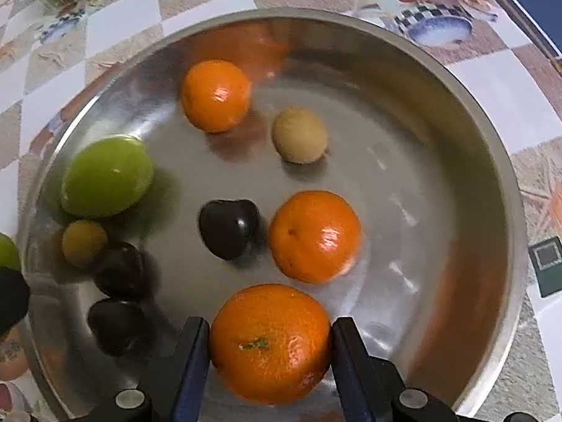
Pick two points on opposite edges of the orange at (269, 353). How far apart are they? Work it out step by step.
True size ≈ 3.6 cm
Endpoints: (267, 284), (271, 404)
Apparent size = √((271 − 267)² + (404 − 284)²) = 120 px
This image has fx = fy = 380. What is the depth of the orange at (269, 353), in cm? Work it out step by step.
Depth = focal length × true size ÷ apparent size = 380 × 3.6 ÷ 120 = 11.4 cm
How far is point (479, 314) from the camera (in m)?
0.122
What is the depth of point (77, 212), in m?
0.178
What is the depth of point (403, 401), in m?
0.073
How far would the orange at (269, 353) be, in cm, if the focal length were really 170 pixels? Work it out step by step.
Depth = focal length × true size ÷ apparent size = 170 × 3.6 ÷ 120 = 5.1 cm
